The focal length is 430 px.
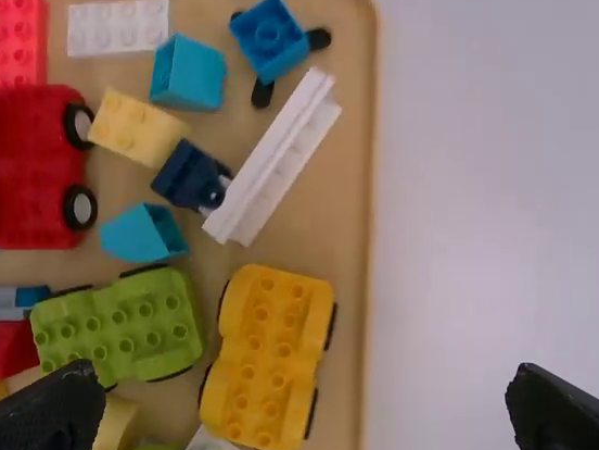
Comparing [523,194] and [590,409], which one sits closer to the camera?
[590,409]

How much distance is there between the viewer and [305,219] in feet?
0.807

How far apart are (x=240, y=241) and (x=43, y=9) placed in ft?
0.636

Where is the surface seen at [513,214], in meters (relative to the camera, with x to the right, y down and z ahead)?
(0.119, -0.006, 0.234)

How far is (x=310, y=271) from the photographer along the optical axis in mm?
244

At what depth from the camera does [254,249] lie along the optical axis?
0.249 meters

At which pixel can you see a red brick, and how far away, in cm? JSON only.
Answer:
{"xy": [16, 38], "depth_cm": 26.1}

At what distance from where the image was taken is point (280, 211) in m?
0.248

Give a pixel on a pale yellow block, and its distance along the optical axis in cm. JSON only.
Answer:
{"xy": [138, 129], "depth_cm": 23.8}

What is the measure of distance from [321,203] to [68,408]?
7.09 inches

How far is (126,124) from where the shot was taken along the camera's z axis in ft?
0.784

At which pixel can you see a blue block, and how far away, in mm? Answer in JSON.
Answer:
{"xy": [271, 35], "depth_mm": 228}

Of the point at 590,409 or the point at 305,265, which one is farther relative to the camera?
the point at 305,265

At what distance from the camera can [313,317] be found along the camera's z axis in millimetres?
213

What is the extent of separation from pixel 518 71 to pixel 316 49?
0.375 ft

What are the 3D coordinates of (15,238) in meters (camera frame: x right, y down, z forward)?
(-0.164, 0.008, 0.243)

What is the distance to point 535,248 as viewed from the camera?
0.232m

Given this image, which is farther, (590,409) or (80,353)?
(80,353)

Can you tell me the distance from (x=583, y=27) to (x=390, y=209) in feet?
0.478

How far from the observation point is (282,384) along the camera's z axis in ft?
0.725
